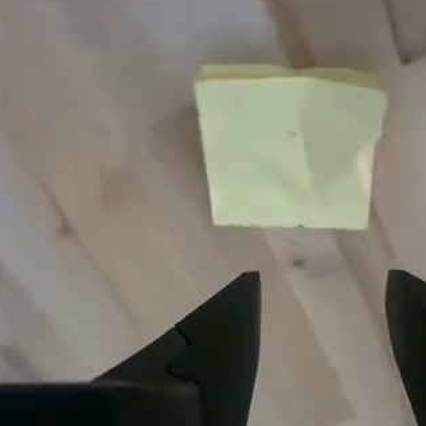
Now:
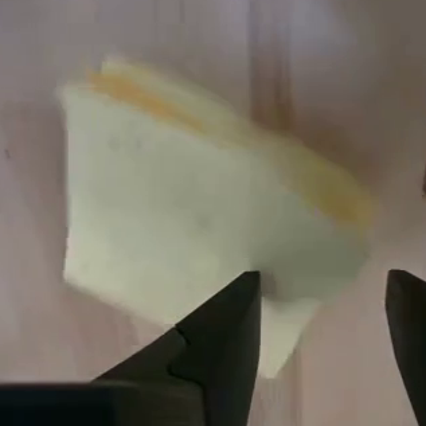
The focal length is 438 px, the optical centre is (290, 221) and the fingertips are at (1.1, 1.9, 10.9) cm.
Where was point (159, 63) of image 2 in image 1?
[223, 60]
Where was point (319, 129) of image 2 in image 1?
[329, 51]
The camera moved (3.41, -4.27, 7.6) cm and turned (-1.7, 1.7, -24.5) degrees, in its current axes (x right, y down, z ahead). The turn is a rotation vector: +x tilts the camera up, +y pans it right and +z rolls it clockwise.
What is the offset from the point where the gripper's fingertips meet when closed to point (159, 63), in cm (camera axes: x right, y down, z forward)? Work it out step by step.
Match in image 1: (223, 60)
Lens distortion: small
With the camera's turn undone = (223, 60) rotated by (1.7, -1.7, 24.5) degrees = (286, 29)
Parallax in x = 286 - 159 = 127 px
Pixels from centre = 286 - 290 = -4 px
Depth = (focal length * move right - pixels from centre * move ahead) / parallax = (438 * 3.41 - (-4) * 7.6) / 127 = (1493.58 - (-30.4)) / 127 = 1523.98 / 127 = 12.0 cm
Right of the camera = (x - centre x) * depth / focal length = (159 - 290) * 12.0 / 438 = -3.6 cm
Down from the camera = (y - centre y) * depth / focal length = (63 - 221) * 12.0 / 438 = -4.3 cm
From the fingertips = (right, down, depth) - fingertips = (-3.6, -4.3, 12.0) - (1.1, 1.9, 10.9) = (-4.7, -6.2, 1.1) cm
Between the fingers? no
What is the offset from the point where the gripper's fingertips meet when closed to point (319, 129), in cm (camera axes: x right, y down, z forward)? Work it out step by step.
Match in image 1: (329, 51)
Lens distortion: small
With the camera's turn undone = (329, 51) rotated by (1.7, -1.7, 24.5) degrees = (387, 66)
Parallax in x = 387 - 319 = 68 px
Pixels from centre = 387 - 290 = 97 px
Depth = (focal length * move right - pixels from centre * move ahead) / parallax = (438 * 3.41 - 97 * 7.6) / 68 = (1493.58 - 737.2) / 68 = 756.38 / 68 = 11.1 cm
Right of the camera = (x - centre x) * depth / focal length = (319 - 290) * 11.1 / 438 = 0.7 cm
Down from the camera = (y - centre y) * depth / focal length = (129 - 221) * 11.1 / 438 = -2.3 cm
From the fingertips = (right, down, depth) - fingertips = (0.7, -2.3, 11.1) - (1.1, 1.9, 10.9) = (-0.4, -4.2, 0.2) cm
Between the fingers? no
